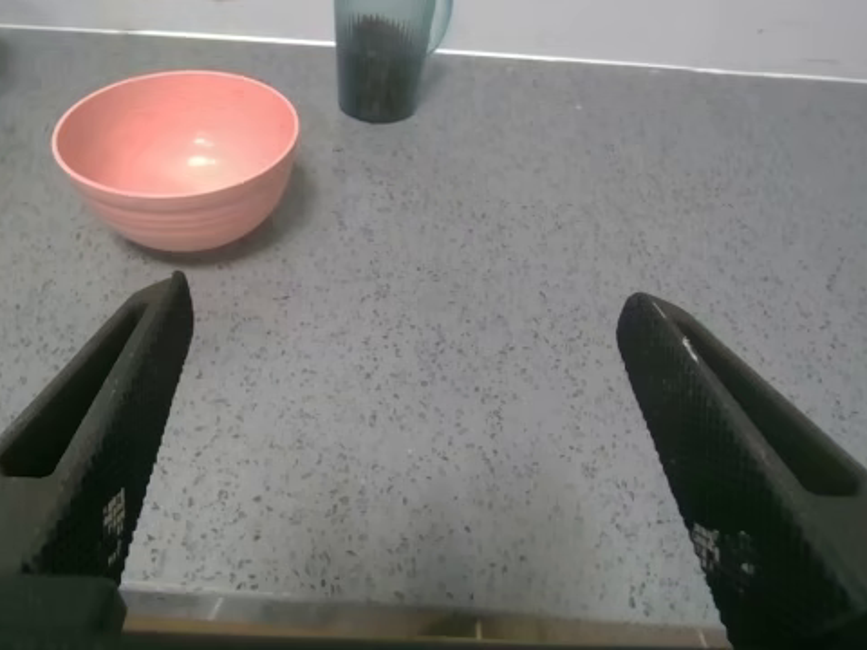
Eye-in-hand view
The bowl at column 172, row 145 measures 14 cm across.
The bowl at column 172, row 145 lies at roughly 42 cm from the camera.
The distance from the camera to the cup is 45 cm.
